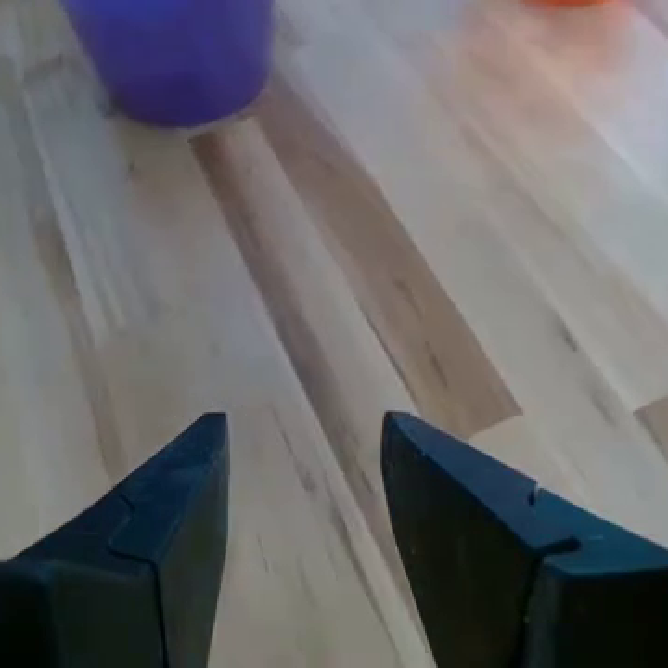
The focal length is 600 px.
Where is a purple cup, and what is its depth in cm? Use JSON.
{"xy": [179, 52], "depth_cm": 32.5}
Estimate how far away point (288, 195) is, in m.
0.344
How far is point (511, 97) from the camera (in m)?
0.369
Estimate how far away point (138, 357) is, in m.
0.303
